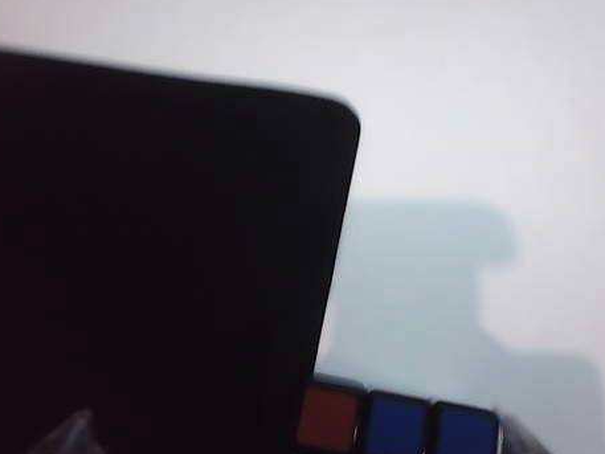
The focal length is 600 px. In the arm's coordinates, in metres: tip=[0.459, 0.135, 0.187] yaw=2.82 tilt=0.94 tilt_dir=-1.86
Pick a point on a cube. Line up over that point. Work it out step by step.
Cube: pixel (393, 441)
Going straight down, the gripper lands at: (332, 422)
Gap right in the image ≈ 0.017 m
Gap up in the image ≈ -0.005 m
Image right, in the arm's axes = (cos(yaw), sin(yaw)) = (cos(2.82), sin(2.82)) = (-0.949, 0.316)
Image up, in the arm's axes = (-sin(yaw), cos(yaw)) = (-0.316, -0.949)
Move = gap right × image right + gap up × image up = 0.017 × (-0.949, 0.316) + (-0.005) × (-0.316, -0.949) = (-0.015, 0.010) m
New position = tip + move = (0.459, 0.135) + (-0.015, 0.010) = (0.444, 0.145) m
Length of the move = √((-0.015)² + 0.010²) = 0.018 m
Lined up to begin with (within 0.02 m)? 0.018 < 0.02, so yes
